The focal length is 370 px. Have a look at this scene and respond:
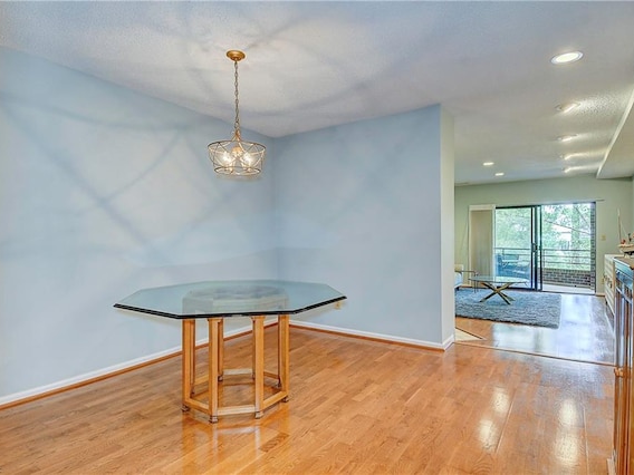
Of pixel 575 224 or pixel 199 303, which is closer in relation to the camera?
pixel 199 303

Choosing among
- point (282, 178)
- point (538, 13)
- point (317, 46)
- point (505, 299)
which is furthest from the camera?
point (505, 299)

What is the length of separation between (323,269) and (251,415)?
239 centimetres

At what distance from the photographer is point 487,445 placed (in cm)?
209

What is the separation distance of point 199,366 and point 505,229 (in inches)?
298

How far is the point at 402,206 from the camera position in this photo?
13.1 feet

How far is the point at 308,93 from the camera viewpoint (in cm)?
346

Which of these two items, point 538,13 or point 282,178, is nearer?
point 538,13

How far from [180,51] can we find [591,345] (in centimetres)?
479

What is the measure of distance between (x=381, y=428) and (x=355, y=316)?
2.10 metres

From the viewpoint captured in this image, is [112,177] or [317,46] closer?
[317,46]

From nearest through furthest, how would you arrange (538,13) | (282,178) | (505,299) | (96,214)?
1. (538,13)
2. (96,214)
3. (282,178)
4. (505,299)

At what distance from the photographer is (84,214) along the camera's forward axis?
3.03 metres

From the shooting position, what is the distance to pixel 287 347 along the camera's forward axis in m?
2.73

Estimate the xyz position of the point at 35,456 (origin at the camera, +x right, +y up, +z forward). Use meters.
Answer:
(-1.51, -1.17, 2.02)

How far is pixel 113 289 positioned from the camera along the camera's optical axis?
3.21 metres

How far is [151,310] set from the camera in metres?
2.10

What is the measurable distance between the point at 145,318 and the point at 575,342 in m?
4.46

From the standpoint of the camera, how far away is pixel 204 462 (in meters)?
1.96

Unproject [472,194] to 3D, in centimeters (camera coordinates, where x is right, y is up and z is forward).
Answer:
(371, 102, 888)

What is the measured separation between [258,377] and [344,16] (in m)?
2.32

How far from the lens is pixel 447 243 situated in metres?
3.91

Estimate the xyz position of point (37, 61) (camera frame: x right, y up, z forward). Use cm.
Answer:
(-205, 129, 277)
